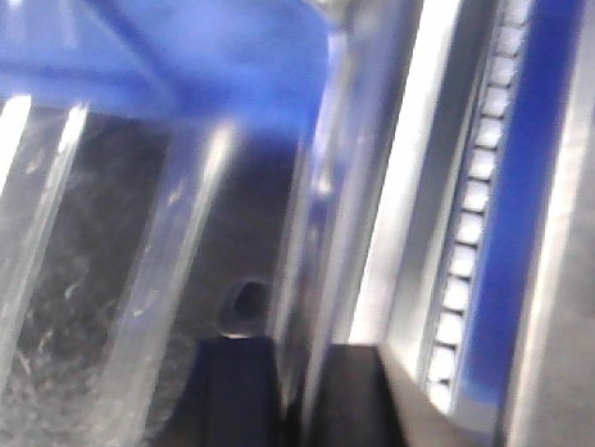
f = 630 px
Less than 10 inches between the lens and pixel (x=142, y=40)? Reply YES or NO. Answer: YES.
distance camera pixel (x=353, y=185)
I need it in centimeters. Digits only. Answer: 27
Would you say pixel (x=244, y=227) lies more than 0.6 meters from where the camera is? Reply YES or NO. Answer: NO.
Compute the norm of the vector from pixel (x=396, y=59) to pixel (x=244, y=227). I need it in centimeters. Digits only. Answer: 11
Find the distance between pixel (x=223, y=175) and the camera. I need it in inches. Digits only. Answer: 11
